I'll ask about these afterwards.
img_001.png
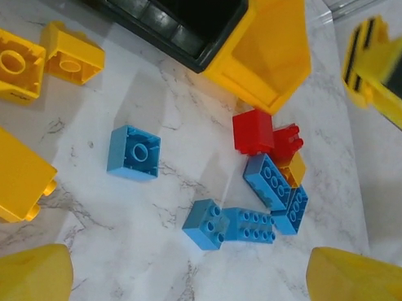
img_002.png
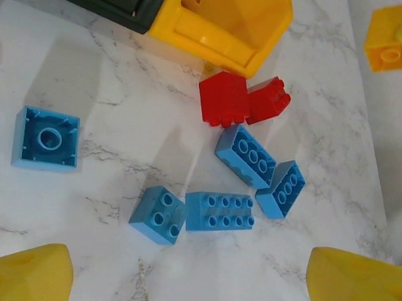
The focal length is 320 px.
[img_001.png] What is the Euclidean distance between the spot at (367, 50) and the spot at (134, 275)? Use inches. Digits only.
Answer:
8.9
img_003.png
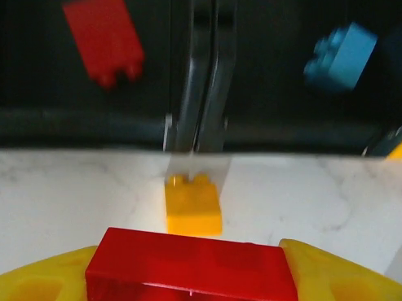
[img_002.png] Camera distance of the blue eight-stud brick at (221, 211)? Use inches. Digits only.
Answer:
10.5
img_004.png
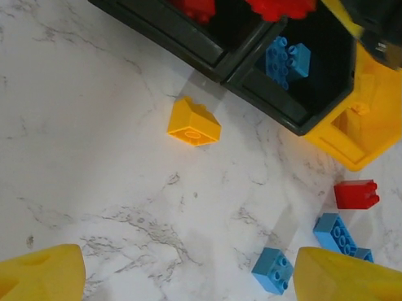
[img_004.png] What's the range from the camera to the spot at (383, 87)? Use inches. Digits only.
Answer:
16.1
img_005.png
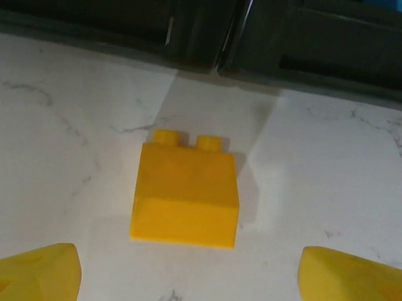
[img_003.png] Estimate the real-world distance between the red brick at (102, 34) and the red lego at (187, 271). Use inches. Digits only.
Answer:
5.6
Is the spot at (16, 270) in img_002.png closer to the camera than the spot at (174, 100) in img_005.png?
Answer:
Yes
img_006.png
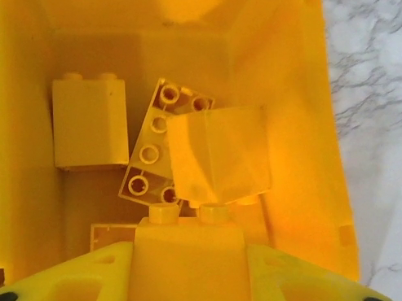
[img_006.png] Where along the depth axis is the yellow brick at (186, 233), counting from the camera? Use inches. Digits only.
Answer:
3.3
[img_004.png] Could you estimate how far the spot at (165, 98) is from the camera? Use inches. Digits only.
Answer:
10.6
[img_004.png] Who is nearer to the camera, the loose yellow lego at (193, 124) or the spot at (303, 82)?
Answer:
loose yellow lego at (193, 124)
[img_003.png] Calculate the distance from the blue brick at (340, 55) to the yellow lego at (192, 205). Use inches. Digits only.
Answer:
4.8
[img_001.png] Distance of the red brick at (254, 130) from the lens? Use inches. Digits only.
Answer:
13.4
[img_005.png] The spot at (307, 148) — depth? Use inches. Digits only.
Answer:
5.2
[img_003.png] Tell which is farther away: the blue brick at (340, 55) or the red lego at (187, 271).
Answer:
blue brick
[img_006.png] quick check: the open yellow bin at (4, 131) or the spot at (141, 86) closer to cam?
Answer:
open yellow bin at (4, 131)
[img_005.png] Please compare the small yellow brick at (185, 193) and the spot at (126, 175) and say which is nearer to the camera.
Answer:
small yellow brick at (185, 193)
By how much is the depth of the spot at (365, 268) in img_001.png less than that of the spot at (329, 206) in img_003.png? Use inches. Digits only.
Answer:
5.9
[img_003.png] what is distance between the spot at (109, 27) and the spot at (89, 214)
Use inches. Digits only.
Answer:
4.4
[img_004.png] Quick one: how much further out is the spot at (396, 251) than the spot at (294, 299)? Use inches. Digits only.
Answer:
7.3
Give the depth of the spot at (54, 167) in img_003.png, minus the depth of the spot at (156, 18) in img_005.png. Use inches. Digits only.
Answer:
4.3
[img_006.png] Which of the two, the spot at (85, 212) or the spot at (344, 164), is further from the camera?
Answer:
spot at (344, 164)
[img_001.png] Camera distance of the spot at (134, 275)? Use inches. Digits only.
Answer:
8.8
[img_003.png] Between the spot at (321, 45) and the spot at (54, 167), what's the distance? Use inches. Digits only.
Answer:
7.3
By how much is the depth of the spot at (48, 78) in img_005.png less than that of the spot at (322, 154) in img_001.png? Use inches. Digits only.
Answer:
17.0
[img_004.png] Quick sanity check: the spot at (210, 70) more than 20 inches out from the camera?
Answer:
No
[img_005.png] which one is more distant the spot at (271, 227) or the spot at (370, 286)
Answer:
spot at (271, 227)
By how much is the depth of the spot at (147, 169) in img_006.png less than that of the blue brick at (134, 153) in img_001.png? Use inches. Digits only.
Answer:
2.7
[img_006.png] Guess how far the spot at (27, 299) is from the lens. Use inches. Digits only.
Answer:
2.4
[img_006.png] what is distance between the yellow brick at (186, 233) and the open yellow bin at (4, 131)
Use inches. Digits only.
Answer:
2.5
